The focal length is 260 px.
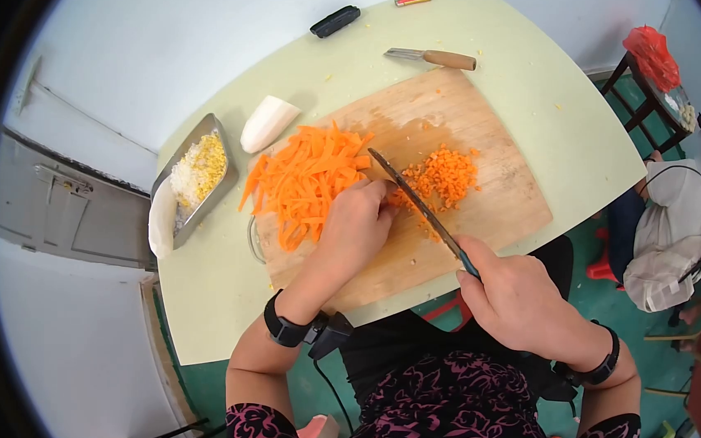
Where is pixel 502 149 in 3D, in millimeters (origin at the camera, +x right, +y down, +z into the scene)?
(191, -91, 274)

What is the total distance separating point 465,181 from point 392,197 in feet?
0.301

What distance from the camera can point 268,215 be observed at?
0.356 m

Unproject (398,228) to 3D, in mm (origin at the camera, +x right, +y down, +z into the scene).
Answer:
(56, 11, 297)

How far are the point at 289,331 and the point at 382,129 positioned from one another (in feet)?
0.915

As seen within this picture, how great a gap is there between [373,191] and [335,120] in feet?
0.563

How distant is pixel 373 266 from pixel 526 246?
0.194 meters

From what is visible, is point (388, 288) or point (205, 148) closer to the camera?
point (388, 288)

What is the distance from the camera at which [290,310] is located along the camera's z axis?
0.247 meters

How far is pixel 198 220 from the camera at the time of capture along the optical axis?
419mm

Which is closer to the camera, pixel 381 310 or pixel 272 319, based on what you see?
pixel 272 319

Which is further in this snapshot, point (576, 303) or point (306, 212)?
point (576, 303)

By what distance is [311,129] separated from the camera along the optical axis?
0.363 meters

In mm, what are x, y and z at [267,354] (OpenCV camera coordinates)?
(-98, 153, 251)

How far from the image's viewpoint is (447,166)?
0.939ft

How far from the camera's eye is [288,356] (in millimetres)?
262

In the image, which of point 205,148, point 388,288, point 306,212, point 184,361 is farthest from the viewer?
point 184,361

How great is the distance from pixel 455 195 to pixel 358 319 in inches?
7.75

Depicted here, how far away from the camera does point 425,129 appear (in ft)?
1.024

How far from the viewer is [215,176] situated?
0.417 m

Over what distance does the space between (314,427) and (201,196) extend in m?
1.111

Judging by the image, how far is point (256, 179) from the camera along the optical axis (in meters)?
0.367

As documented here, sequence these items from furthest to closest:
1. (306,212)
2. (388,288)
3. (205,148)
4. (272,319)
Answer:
(205,148) → (306,212) → (388,288) → (272,319)
